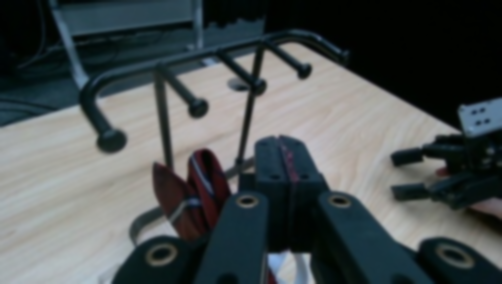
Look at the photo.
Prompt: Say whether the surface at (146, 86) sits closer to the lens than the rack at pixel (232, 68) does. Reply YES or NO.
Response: NO

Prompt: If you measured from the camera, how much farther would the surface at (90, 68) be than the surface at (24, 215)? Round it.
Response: 52in.

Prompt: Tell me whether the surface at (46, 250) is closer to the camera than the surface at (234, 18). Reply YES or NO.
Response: YES

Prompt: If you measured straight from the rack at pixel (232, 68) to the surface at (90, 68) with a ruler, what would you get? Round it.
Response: Estimated: 69in.

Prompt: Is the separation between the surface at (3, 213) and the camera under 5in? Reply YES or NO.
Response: NO

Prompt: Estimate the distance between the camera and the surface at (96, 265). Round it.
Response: About 10in from the camera.

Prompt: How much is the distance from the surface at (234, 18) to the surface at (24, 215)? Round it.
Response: Around 91in, point to point.

